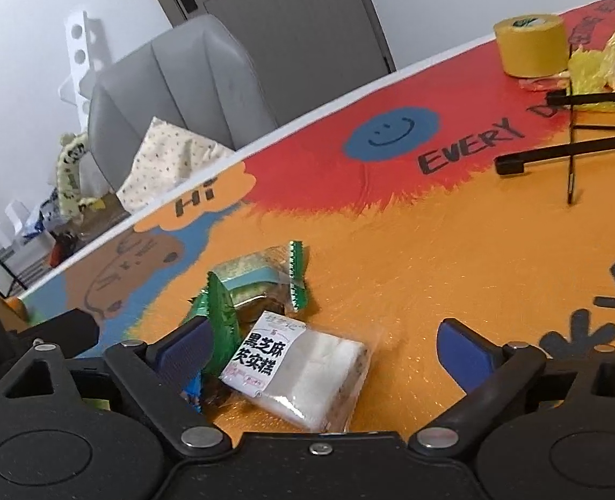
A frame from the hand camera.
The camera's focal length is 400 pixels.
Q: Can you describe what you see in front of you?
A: I see a tabletop painted in orange, red and blue, with handwritten words and simple drawings on it. Some wrapped snack packets lie close to my gripper, and a roll of tape sits near the far edge. Behind the table there is a grey chair with a spotted cloth on it.
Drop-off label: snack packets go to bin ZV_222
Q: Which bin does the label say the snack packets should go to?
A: Bin ZV_222
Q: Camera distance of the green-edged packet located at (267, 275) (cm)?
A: 24.8
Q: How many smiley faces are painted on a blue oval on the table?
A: Just one.
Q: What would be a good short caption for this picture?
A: Packaged snacks on a colourful painted table
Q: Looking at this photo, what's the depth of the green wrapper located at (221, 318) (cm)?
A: 20.5
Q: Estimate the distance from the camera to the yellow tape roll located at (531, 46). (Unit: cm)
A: 30.1
